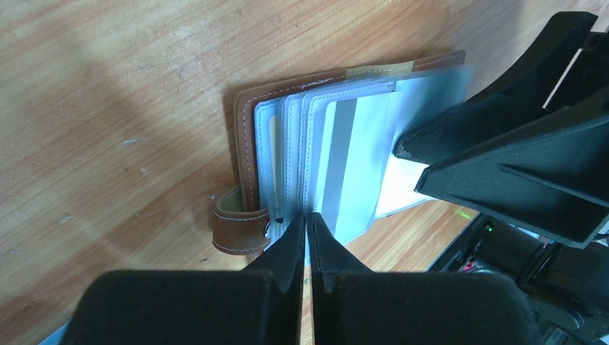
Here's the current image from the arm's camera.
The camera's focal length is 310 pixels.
**Depth check: is the spot at [147, 50] in front of the spot at [311, 77] from the camera's point of view?**
Yes.

**Please report the distance between the lens and the spot at [238, 320].**
About 30mm.

**the camera and the spot at [558, 113] less than 300mm apart?**
Yes.

**Which is farther out, the spot at [544, 31] or the spot at [8, 188]?**
The spot at [544, 31].

**What's the distance from my viewpoint to the spot at [411, 139]?**
About 175mm.

